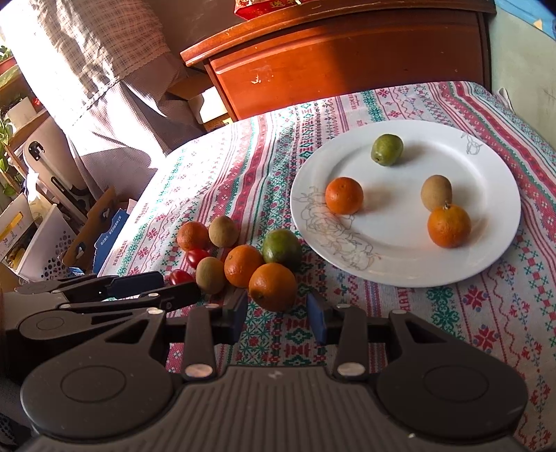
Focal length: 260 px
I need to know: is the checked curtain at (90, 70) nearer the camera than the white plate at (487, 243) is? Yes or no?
No.
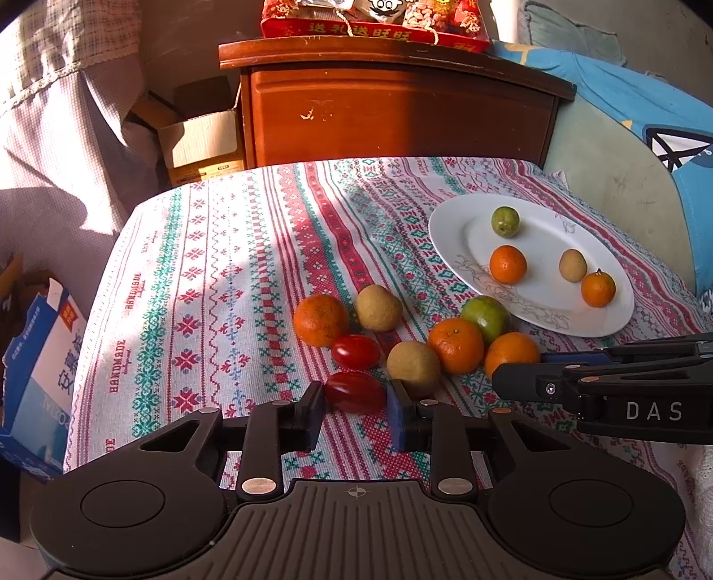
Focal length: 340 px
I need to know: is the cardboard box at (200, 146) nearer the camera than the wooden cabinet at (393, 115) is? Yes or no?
No.
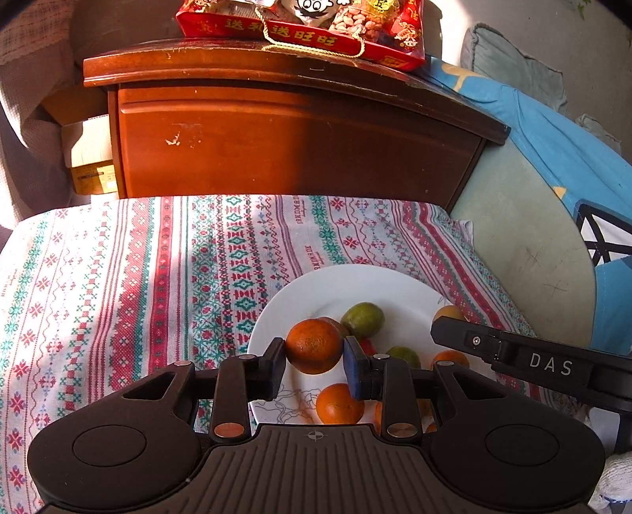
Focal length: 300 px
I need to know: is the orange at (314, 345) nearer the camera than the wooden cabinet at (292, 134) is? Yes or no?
Yes.
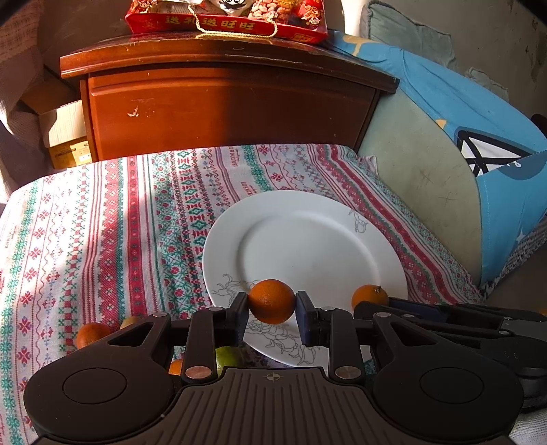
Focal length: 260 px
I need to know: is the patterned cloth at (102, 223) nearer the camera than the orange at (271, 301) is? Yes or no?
No.
